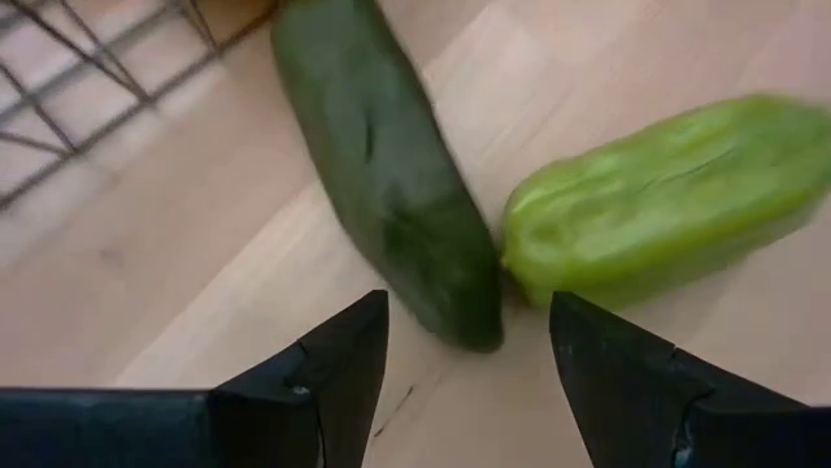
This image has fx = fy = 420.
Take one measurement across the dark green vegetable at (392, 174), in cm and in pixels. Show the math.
Physical span ≈ 4.0 cm
Endpoints: (333, 202), (447, 150)
Span in pixels = sqrt((447 - 333)^2 + (202 - 150)^2) = 125 px
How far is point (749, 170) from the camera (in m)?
0.121
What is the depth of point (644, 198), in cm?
11.7
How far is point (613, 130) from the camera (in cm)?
17.1
